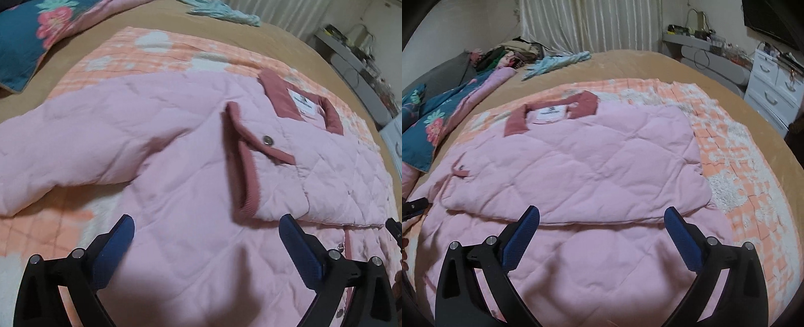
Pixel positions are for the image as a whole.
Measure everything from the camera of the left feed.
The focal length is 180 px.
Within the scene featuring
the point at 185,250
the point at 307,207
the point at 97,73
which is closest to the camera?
the point at 185,250

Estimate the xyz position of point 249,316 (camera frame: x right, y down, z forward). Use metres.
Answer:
(0.041, 0.130, 0.105)

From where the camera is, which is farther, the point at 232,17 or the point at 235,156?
the point at 232,17

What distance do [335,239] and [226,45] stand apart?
535 mm

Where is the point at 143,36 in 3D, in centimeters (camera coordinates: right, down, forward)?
(-15.5, -33.3, 36.2)

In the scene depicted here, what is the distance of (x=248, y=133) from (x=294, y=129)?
0.298 ft

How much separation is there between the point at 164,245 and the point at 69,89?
0.994 ft

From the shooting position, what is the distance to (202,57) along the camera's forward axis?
35.6cm

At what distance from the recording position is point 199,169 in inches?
6.74

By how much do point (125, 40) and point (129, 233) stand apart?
17.85 inches

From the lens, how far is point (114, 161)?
5.48 inches

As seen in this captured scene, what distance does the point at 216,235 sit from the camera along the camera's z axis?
14.2cm

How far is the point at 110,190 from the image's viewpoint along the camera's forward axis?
16.2 cm

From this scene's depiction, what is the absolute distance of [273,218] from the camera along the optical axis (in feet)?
0.491

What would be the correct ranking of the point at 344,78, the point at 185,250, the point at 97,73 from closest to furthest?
the point at 185,250
the point at 97,73
the point at 344,78

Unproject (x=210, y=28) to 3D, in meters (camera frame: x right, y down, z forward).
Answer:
(0.031, -0.511, 0.528)

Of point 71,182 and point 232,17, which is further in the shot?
point 232,17

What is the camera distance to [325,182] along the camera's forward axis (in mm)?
178

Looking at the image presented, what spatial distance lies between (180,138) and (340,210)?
0.216 meters

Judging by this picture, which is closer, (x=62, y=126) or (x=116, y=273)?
(x=116, y=273)

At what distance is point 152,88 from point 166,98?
2.8 cm

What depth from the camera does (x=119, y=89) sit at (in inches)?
7.76

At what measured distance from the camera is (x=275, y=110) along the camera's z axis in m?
0.275
